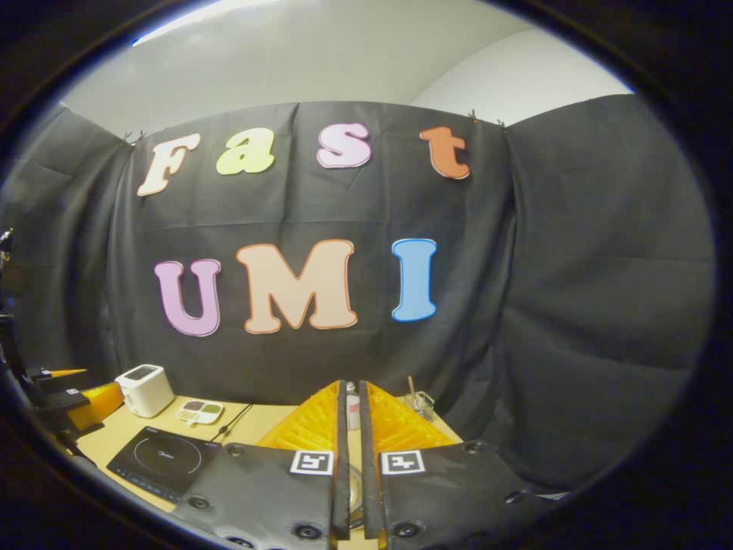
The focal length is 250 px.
depth of the spot at pixel x=314, y=312 ... 31 inches
depth of the spot at pixel x=349, y=96 ... 55 inches
depth of the spot at pixel x=433, y=204 ... 34 inches
depth of the spot at pixel x=440, y=368 ... 34 inches
depth of the spot at pixel x=512, y=254 ... 35 inches
